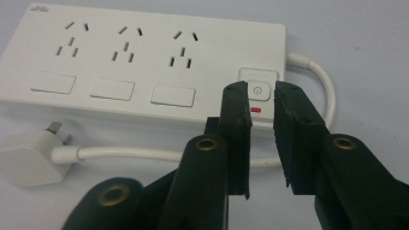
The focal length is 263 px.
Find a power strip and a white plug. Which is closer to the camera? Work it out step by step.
Power strip: at (146, 67), depth ≈ 19.2 cm
White plug: at (25, 159), depth ≈ 15.9 cm
Comparison: 15.9 < 19.2
Closer to the camera: white plug
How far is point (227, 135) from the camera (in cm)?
7.9
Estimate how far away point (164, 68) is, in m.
0.191
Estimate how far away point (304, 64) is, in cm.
20.9
